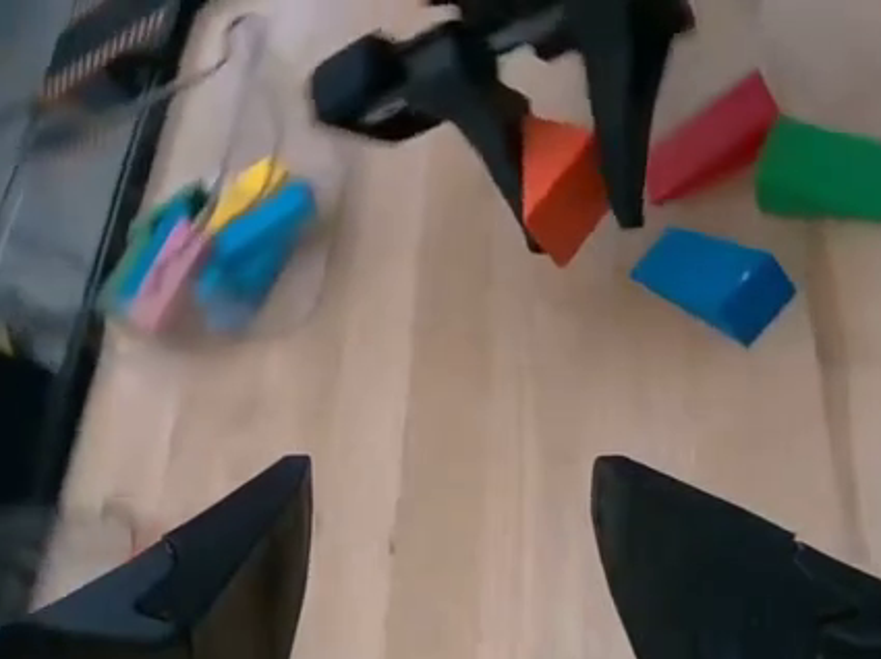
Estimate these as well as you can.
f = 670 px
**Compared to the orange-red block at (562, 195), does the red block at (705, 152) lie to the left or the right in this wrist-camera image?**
Right.

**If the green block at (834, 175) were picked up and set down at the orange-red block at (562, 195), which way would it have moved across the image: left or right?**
Left.

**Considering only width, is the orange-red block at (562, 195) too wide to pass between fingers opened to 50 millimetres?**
No.

